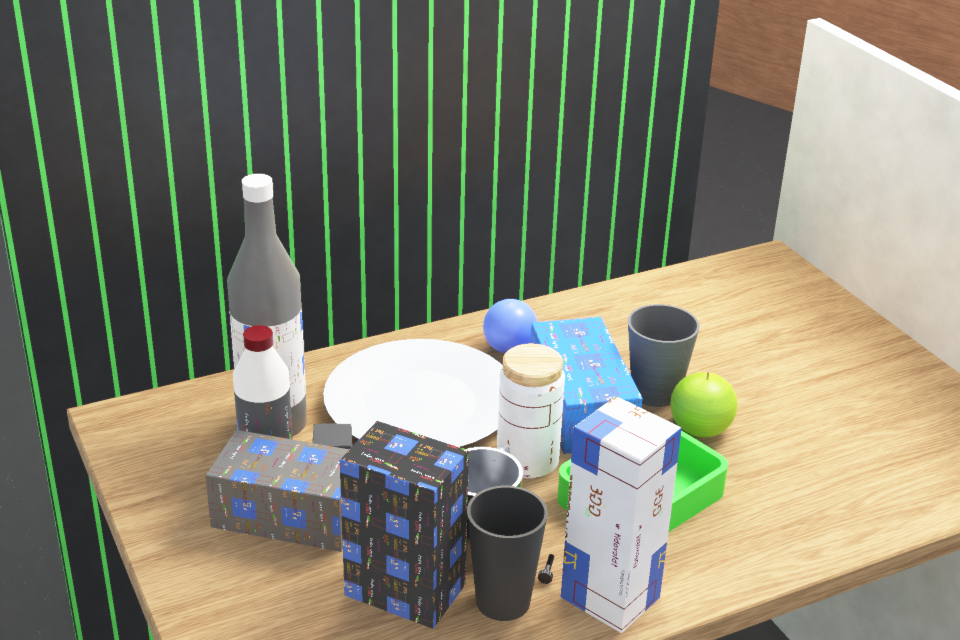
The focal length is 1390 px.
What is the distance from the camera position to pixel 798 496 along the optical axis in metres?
1.475

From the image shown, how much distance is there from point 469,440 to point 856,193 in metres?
0.633

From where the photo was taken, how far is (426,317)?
80.29 inches

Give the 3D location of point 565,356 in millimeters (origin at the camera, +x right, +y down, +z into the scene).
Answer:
(97, 41, 1570)

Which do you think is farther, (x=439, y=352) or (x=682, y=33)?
(x=682, y=33)

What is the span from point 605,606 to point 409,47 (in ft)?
2.717

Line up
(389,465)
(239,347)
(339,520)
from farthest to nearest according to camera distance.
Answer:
(239,347) > (339,520) > (389,465)

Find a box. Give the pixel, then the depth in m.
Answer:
[619, 512], 1.232 m

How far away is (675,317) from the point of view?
161.1 centimetres

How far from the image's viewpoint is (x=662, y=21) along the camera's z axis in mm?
1964

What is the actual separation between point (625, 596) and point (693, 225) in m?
2.110

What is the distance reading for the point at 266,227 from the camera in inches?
55.81

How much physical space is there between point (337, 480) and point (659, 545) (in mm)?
321

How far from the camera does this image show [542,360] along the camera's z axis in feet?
4.720

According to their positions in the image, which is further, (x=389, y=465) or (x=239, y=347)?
(x=239, y=347)

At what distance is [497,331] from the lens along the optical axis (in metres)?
1.653

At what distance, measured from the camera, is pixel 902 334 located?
175.2 centimetres

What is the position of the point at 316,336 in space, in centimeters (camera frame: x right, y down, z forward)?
(-23.1, 2.3, 196.7)
